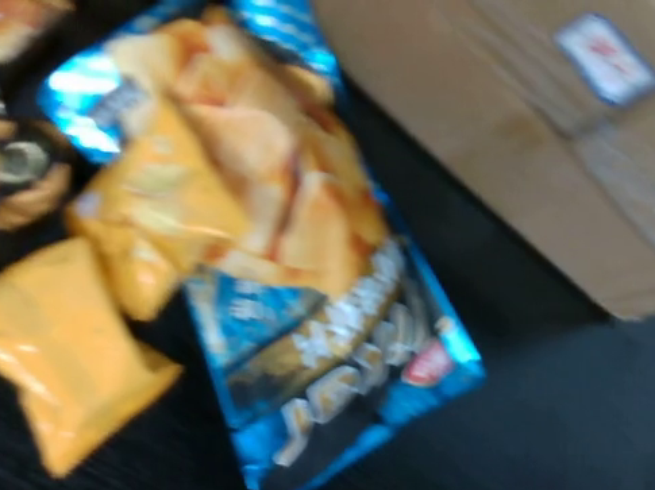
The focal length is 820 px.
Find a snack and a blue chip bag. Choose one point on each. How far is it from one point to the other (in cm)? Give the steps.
Snack: pixel (42, 324), depth ≈ 35.5 cm
Blue chip bag: pixel (334, 336), depth ≈ 38.6 cm
Gap across the image ≈ 12.4 cm
Depth gap = 38.6 − 35.5 = 3.1 cm
Total distance = √(gap across the image² + depth gap²) = √(12.4² + 3.1²) = 12.8 cm
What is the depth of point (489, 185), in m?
0.46
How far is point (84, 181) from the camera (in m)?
0.39
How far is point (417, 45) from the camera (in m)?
0.40
